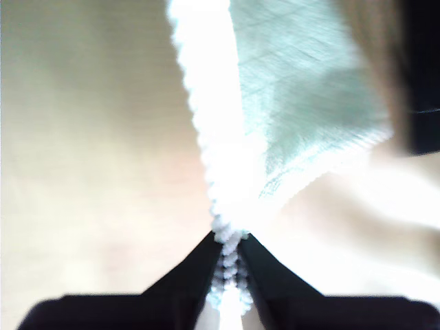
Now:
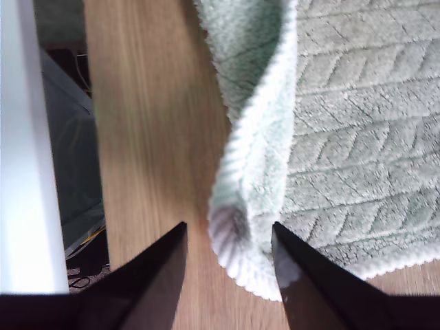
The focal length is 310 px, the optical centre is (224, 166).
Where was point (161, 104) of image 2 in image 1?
out of view
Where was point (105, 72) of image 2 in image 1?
out of view
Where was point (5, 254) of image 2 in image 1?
out of view
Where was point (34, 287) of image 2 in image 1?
out of view
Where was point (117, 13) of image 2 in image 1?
out of view
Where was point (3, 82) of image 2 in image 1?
out of view
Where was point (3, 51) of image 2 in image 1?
out of view
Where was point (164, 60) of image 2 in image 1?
out of view
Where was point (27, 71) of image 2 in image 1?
out of view
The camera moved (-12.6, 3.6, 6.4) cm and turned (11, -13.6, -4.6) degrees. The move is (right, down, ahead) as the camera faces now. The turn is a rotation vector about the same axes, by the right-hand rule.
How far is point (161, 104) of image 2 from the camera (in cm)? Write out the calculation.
Same point in image 1: out of view, so can't triangulate
Depth ≈ 16.9 cm
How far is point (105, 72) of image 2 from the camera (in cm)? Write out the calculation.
Same point in image 1: out of view, so can't triangulate
Depth ≈ 16.7 cm
